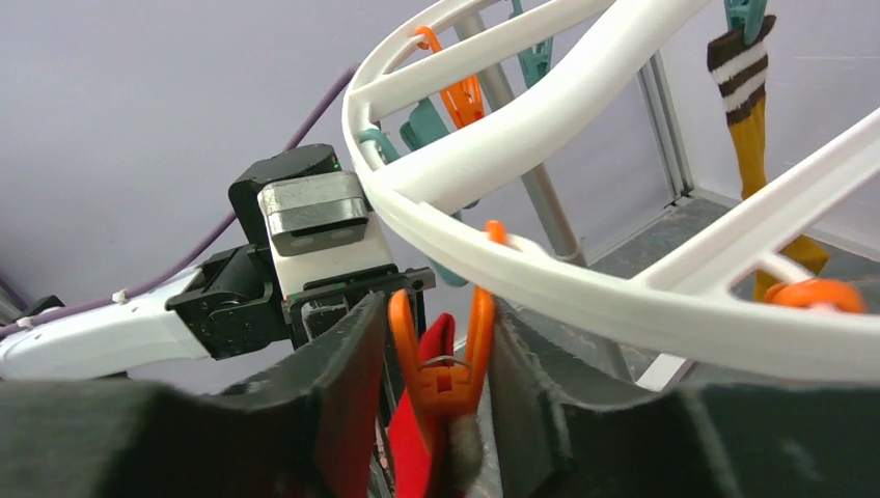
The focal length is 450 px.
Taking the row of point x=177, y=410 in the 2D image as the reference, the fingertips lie above it.
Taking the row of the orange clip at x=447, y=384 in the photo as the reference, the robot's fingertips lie above it.
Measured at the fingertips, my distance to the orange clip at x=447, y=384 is 2.8 centimeters.
